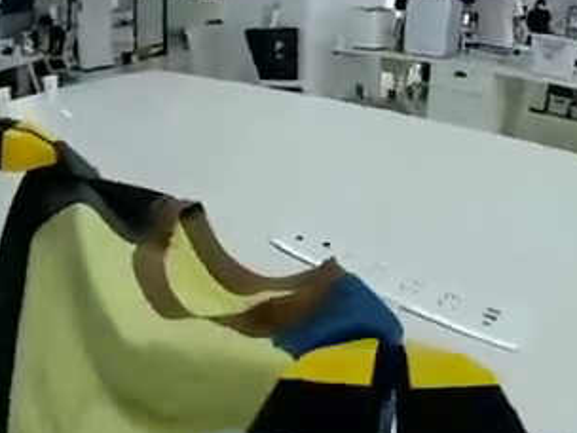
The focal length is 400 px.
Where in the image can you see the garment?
(114, 371)

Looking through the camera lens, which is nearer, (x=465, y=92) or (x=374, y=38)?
(x=465, y=92)

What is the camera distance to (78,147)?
2.644 feet

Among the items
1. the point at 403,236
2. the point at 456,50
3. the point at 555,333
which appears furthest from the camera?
the point at 456,50

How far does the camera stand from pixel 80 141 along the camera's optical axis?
84.9 cm

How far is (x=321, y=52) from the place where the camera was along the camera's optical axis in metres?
2.66

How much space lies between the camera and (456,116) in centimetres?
205.9

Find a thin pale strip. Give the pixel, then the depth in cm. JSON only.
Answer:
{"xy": [399, 291], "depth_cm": 38.0}

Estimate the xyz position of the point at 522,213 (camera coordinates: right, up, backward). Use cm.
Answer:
(32.3, -0.4, -48.9)

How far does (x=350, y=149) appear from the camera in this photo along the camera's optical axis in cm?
74.8

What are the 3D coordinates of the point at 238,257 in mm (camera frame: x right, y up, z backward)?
(-57, -46, -449)

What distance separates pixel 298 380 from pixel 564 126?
428.3 centimetres

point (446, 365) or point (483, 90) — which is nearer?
point (446, 365)

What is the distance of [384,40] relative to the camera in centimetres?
232.4

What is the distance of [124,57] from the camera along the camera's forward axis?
227.41 inches

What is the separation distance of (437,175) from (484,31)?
3677 millimetres

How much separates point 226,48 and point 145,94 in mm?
2011

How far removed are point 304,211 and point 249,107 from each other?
0.62m

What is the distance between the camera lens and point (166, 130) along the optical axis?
0.90 m
